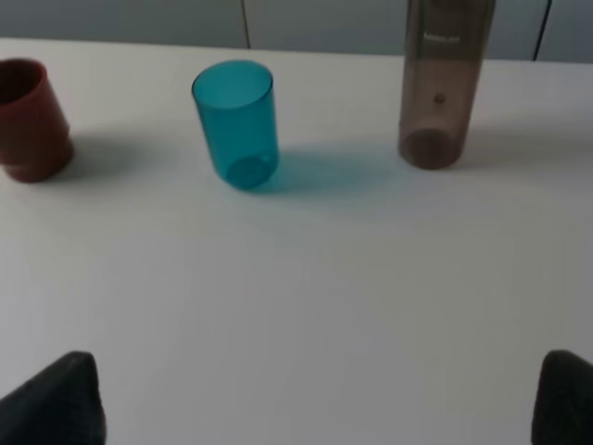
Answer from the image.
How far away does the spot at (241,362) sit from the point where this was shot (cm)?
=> That's 40.2 cm.
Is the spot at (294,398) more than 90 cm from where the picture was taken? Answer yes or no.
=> no
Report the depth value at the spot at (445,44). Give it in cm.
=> The camera is 43.0 cm from the spot at (445,44).
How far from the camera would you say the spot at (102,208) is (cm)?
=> I'd say 51.3 cm.
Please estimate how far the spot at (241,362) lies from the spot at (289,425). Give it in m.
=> roughly 0.057 m
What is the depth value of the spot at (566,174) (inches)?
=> About 19.9 in from the camera.
